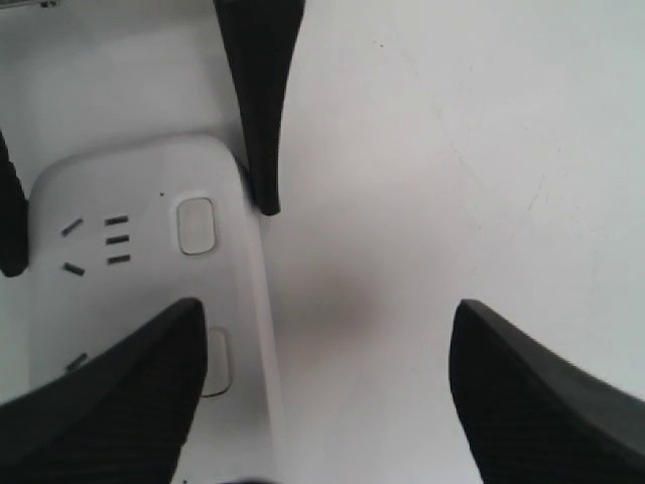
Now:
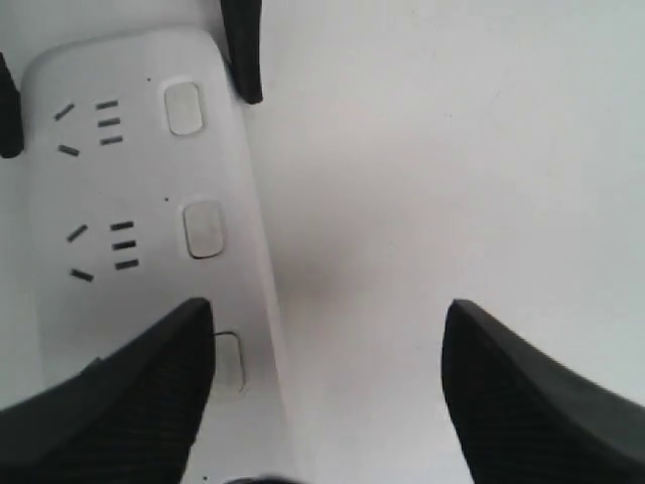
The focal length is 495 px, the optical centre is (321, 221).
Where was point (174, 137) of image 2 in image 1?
[185, 256]
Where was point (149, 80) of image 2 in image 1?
[162, 195]
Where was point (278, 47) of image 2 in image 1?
[298, 151]
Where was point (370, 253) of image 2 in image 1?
[394, 379]
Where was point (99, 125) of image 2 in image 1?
[107, 242]
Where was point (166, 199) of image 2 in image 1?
hidden
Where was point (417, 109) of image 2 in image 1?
[444, 218]
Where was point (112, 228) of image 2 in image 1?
hidden
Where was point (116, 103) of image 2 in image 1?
[126, 219]
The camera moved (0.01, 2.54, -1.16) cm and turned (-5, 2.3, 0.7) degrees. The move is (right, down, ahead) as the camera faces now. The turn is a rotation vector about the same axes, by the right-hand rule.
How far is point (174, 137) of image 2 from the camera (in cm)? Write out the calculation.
Same point in image 1: (185, 256)
Lens distortion: small
With the camera's turn undone = (185, 256) rotated by (5, -2.3, -0.7) degrees = (164, 215)
Disparity in y = 215 − 137 = 78 px
Pixels from centre = 215 − 221 = -6 px
Depth = (focal length × move down − pixels from centre × move ahead) ÷ disparity = (495 × 2.54 − (-6) × (-1.16)) ÷ 78 = (1257.3 − 6.96) ÷ 78 = 1250.34 ÷ 78 = 16.0 cm
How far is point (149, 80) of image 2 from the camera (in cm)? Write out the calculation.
Same point in image 1: (162, 195)
Lens distortion: small
With the camera's turn undone = (162, 195) rotated by (5, -2.3, -0.7) degrees = (138, 153)
Disparity in y = 153 − 80 = 73 px
Pixels from centre = 153 − 221 = -68 px
Depth = (focal length × move down − pixels from centre × move ahead) ÷ disparity = (495 × 2.54 − (-68) × (-1.16)) ÷ 73 = (1257.3 − 78.88) ÷ 73 = 1178.42 ÷ 73 = 16.1 cm
